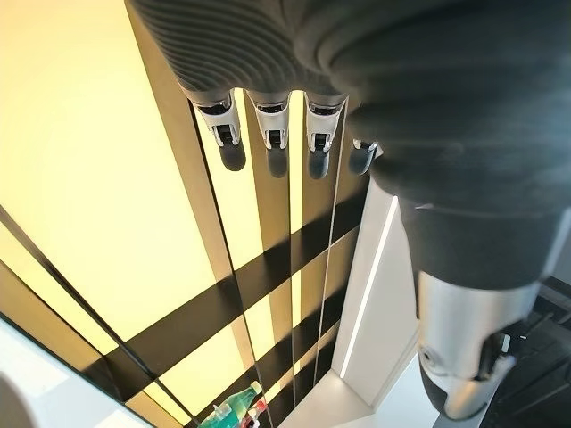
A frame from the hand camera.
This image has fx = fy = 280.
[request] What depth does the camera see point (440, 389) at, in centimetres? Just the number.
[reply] 11.8
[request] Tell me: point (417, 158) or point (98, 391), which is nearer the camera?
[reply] point (417, 158)
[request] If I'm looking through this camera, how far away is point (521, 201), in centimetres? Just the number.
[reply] 6.0
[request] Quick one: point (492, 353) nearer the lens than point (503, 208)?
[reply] no
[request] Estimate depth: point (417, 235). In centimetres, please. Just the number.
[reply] 7.8
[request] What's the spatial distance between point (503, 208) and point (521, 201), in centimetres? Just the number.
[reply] 0.3
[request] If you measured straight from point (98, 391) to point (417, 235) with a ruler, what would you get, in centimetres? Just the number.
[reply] 67.6
